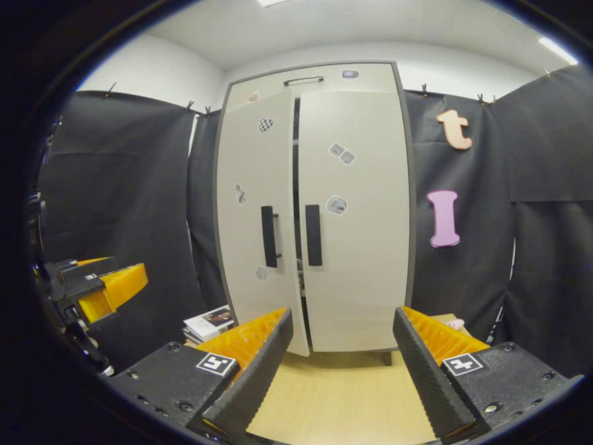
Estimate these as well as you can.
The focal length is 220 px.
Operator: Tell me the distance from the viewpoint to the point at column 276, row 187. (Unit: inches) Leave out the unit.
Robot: 18.5
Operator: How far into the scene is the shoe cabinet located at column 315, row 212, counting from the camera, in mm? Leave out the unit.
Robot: 451
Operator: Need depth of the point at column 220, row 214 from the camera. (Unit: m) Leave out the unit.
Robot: 0.568
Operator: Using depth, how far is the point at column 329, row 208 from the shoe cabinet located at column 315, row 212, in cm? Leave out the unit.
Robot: 3.1
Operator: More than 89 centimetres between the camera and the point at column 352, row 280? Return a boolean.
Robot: False
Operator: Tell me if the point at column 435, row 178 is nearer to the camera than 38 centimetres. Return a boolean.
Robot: False
